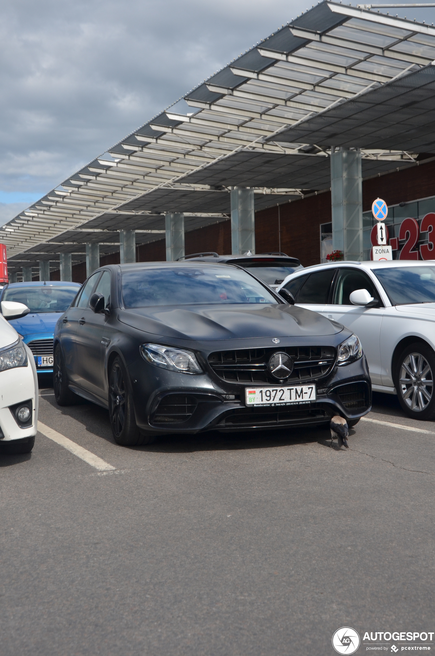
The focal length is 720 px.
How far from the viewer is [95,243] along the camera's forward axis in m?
52.4

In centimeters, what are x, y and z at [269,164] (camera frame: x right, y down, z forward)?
(197, -627, 2748)

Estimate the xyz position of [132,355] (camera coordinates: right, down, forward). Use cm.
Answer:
(-63, 20, 532)

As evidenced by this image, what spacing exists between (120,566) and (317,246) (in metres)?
32.9

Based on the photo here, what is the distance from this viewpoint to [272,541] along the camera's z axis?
332cm

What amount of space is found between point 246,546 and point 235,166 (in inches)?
1002

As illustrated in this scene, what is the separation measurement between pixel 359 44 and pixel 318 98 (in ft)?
13.3

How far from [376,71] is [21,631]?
18.6 meters

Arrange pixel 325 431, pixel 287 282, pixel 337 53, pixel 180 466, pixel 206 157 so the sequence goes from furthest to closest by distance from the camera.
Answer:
pixel 206 157 → pixel 337 53 → pixel 287 282 → pixel 325 431 → pixel 180 466

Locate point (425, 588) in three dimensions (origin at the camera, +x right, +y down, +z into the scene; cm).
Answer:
(80, 100, 276)

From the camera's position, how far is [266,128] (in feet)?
79.4

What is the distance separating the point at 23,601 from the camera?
2.75m

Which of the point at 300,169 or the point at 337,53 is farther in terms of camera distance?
the point at 300,169

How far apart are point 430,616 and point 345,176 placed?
76.8 feet

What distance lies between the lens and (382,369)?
7.06 meters

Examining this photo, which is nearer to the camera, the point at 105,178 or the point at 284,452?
the point at 284,452

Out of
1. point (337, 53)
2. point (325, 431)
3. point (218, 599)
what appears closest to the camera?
point (218, 599)

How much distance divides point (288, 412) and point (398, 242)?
25.1 m

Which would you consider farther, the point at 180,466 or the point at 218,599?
the point at 180,466

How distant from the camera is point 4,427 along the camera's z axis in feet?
16.1

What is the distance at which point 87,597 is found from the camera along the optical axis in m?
2.76

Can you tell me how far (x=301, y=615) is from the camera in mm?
2561

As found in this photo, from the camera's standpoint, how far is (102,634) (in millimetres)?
2465
